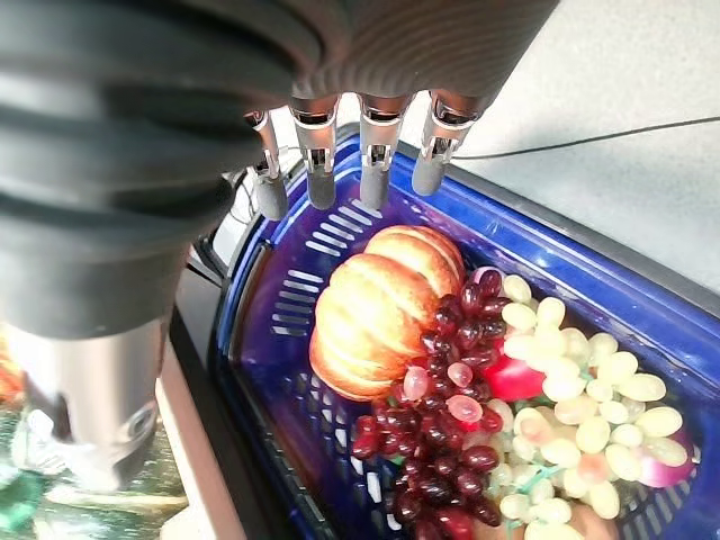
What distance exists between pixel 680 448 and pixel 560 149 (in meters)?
0.364

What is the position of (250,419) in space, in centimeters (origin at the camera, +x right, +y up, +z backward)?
(-8.8, -13.0, -34.7)

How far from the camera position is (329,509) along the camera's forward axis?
321 mm

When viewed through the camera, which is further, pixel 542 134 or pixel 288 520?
pixel 542 134

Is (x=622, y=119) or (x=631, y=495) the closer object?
(x=631, y=495)

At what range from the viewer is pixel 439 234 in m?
0.383

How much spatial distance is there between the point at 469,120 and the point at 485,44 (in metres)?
0.061

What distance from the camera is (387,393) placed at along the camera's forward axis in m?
0.379

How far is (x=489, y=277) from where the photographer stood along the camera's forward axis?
1.110ft

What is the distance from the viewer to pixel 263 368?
0.421 meters

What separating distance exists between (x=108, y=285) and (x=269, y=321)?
14.78 inches

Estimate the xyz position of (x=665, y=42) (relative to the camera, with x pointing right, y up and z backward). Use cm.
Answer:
(35.8, 26.8, -38.7)

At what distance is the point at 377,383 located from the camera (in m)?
0.380

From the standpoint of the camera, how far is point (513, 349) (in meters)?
0.315

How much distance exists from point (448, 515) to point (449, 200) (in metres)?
0.259

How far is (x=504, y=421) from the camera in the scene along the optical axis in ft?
1.066
